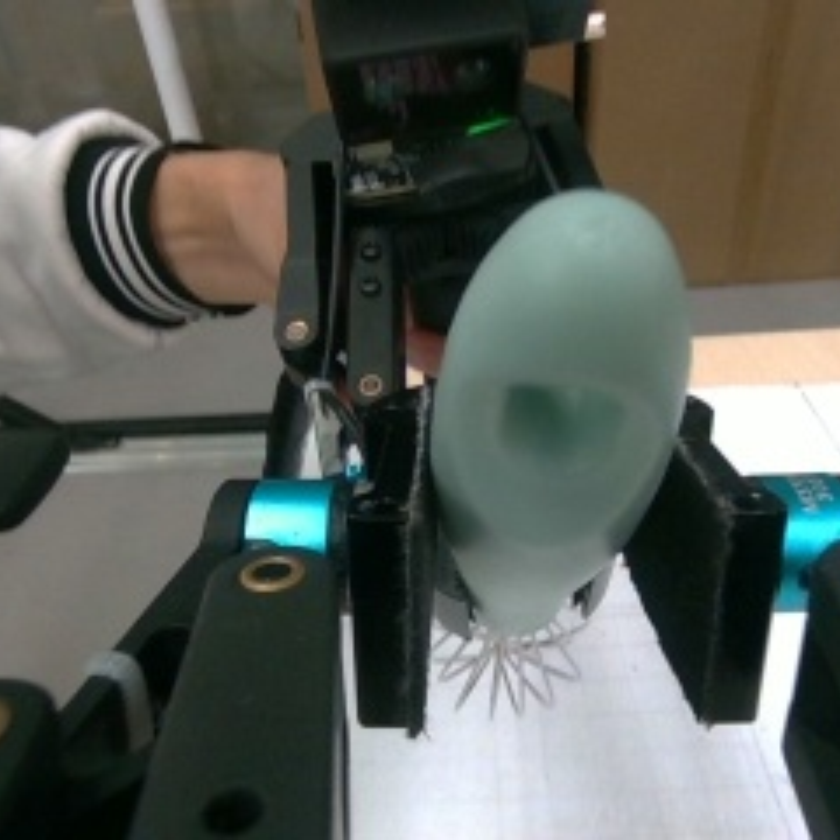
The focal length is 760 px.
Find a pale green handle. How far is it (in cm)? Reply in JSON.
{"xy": [561, 386], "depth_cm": 7.1}
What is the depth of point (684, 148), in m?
1.79
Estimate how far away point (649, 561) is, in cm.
9.5
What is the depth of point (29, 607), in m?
1.30
